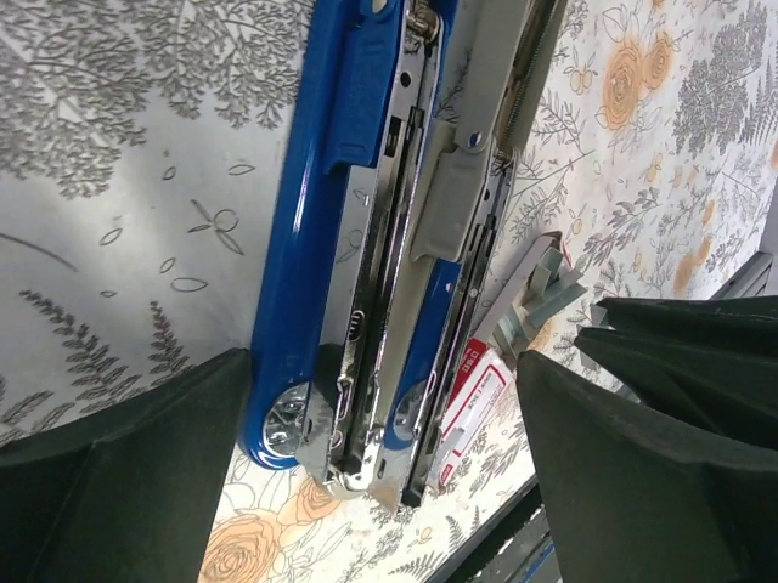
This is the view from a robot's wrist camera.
Left or right of the claw is the stapler seen at column 304, row 219?
A: left
B: right
Answer:
A: left
How far must the end effector move forward until its tips are level with the stapler seen at column 304, row 219?
A: 4.5 centimeters
B: 2.5 centimeters
Answer:
B: 2.5 centimeters
